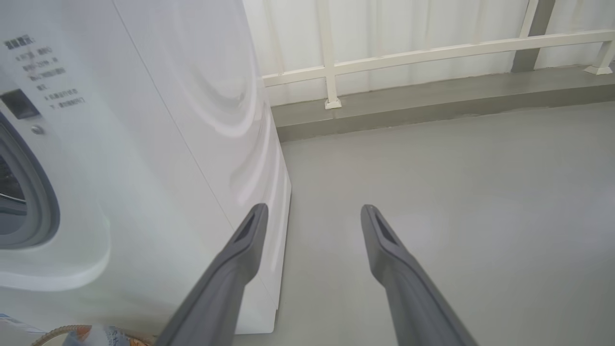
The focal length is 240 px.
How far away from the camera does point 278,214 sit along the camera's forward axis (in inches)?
22.39

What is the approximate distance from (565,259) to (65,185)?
779 mm

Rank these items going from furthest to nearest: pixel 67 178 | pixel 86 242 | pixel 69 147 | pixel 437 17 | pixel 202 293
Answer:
1. pixel 437 17
2. pixel 86 242
3. pixel 67 178
4. pixel 69 147
5. pixel 202 293

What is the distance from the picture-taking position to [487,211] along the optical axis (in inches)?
22.19

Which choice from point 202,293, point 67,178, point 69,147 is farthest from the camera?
point 67,178

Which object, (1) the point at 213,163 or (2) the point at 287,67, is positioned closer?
(1) the point at 213,163

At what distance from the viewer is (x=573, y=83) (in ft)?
2.860

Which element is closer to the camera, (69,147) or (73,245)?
(69,147)

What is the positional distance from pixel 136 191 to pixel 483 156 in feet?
2.882

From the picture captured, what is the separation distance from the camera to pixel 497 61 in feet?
3.378

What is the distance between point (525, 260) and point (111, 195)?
2.176ft

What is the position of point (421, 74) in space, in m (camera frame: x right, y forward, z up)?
(0.514, 1.077, 0.539)

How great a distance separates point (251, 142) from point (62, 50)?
0.296 meters

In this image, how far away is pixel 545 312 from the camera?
1.238ft

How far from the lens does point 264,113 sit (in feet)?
1.789

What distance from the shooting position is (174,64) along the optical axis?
22.5 centimetres

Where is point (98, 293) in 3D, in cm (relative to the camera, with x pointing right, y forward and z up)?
(-31.2, 33.7, -15.1)

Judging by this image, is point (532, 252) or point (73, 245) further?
point (532, 252)

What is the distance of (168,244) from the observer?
25.2 cm

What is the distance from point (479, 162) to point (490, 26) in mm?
620

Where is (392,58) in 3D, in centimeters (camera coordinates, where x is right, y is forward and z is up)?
(33.6, 95.2, 54.0)

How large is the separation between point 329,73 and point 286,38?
8.63 inches

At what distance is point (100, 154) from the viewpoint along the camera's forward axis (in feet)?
0.589
